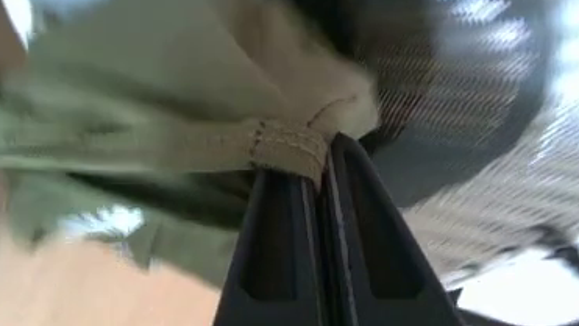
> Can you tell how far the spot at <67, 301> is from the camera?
Around 24.9 inches.
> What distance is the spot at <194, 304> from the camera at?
Around 27.7 inches.
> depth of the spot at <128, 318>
Around 26.3 inches.
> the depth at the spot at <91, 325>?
Around 25.5 inches.
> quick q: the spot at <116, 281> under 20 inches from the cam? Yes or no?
No.
